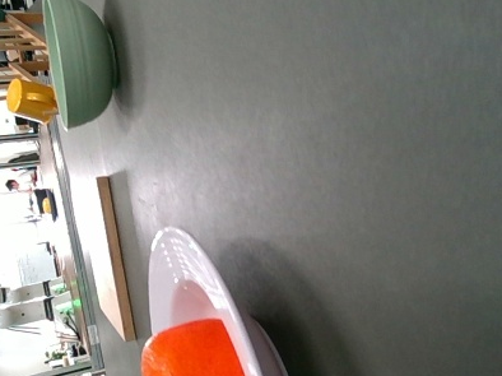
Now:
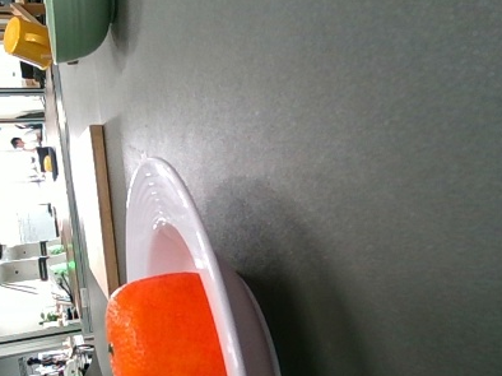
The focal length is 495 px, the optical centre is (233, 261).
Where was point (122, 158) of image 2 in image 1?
[131, 209]
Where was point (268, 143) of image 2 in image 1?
[272, 211]
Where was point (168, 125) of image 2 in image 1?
[178, 185]
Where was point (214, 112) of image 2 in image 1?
[222, 180]
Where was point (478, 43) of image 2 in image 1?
[421, 162]
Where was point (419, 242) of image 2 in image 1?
[396, 297]
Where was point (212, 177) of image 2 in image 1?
[223, 234]
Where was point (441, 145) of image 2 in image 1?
[404, 228]
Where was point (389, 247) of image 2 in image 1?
[375, 299]
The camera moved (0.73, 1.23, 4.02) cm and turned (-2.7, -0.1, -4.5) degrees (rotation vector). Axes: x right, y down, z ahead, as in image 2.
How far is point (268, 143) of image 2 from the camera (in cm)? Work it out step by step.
Match in image 1: (272, 211)
Lens distortion: small
Corrected for the turn = (272, 211) rotated by (2.7, 0.1, 4.5) degrees = (278, 191)
Parallax in y = 191 - 143 = 48 px
Pixels from centre = 191 - 261 = -70 px
Depth = (focal length · move down - pixels from centre · move ahead) / parallax = (495 · 1.23 - (-70) · 4.02) / 48 = (608.85 - (-281.4)) / 48 = 890.25 / 48 = 18.5 cm
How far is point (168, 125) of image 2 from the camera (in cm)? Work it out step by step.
Match in image 1: (178, 185)
Lens distortion: small
Corrected for the turn = (178, 185) rotated by (2.7, 0.1, 4.5) degrees = (186, 157)
Parallax in y = 157 - 125 = 32 px
Pixels from centre = 157 - 261 = -104 px
Depth = (focal length · move down - pixels from centre · move ahead) / parallax = (495 · 1.23 - (-104) · 4.02) / 32 = (608.85 - (-418.08)) / 32 = 1026.93 / 32 = 32.1 cm
